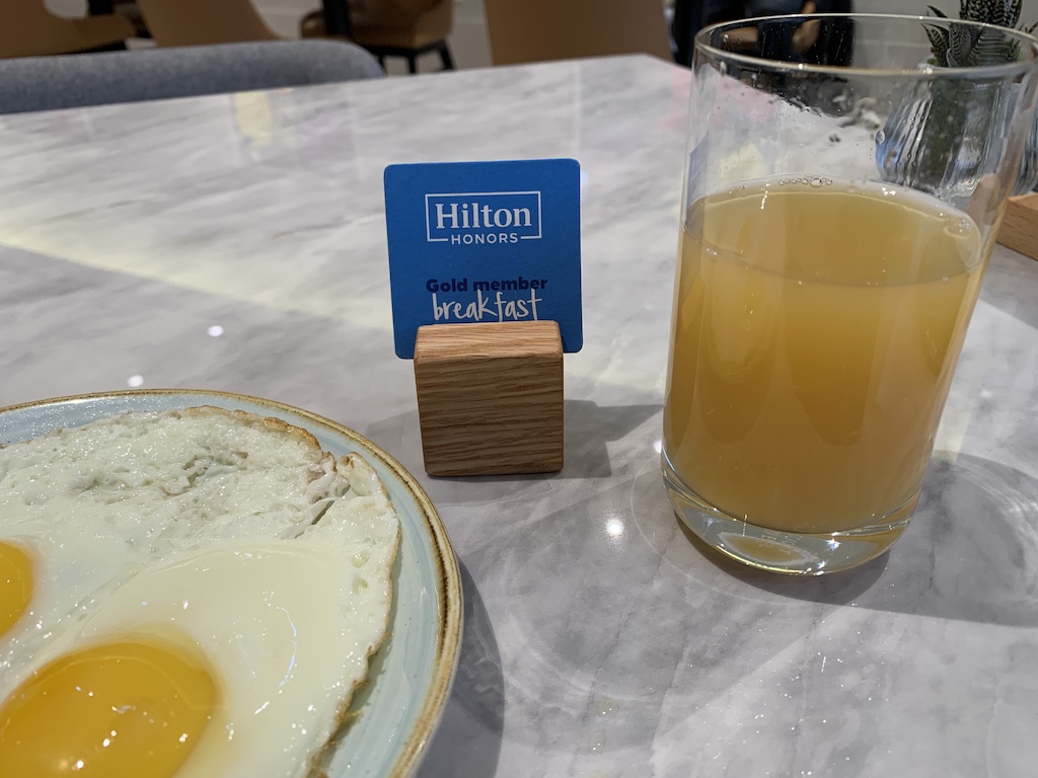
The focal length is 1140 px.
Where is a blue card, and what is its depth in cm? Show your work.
Position in the image: (485, 245)
Edge pixels: (389, 249), (578, 241)
Size in pixels = sqrt((578 - 389)**2 + (249 - 241)**2) = 189 px
Actual size ~ 6.3 cm
Depth = focal length * actual size / size in pixels = 1140 * 6.3 / 189 = 38.0 cm
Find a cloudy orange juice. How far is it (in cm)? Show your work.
Position in the image: (816, 349)
Edge pixels: (757, 524), (869, 184)
Size in pixels = sqrt((869 - 757)**2 + (524 - 184)**2) = 358 px
Actual size ~ 10.0 cm
Depth = focal length * actual size / size in pixels = 1140 * 10.0 / 358 = 31.8 cm
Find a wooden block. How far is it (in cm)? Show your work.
Position in the image: (490, 397)
Edge pixels: (474, 324), (506, 473)
Size in pixels = sqrt((506 - 474)**2 + (473 - 324)**2) = 152 px
Actual size ~ 5.0 cm
Depth = focal length * actual size / size in pixels = 1140 * 5.0 / 152 = 37.5 cm
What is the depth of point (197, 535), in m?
0.322
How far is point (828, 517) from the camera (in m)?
0.330
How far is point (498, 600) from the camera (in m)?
0.341
